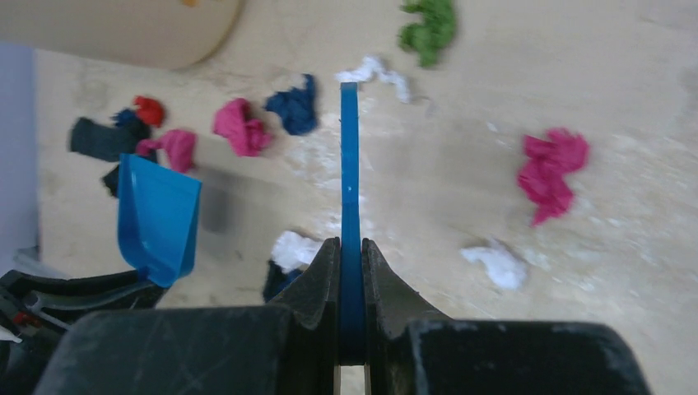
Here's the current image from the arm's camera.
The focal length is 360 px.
When pixel (156, 228) and pixel (419, 58) are compared by distance to the camera, the closer is pixel (419, 58).
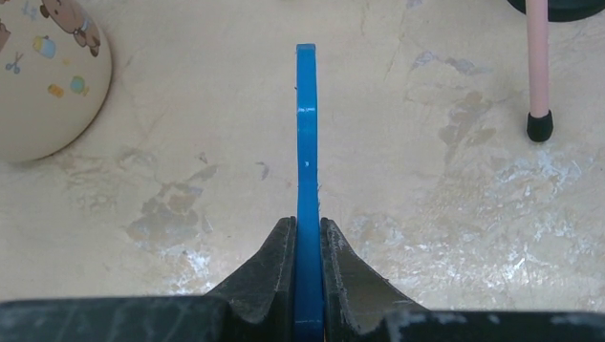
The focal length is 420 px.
When pixel (576, 88) and pixel (41, 163) are compared by distance to the camera, the closer is pixel (576, 88).
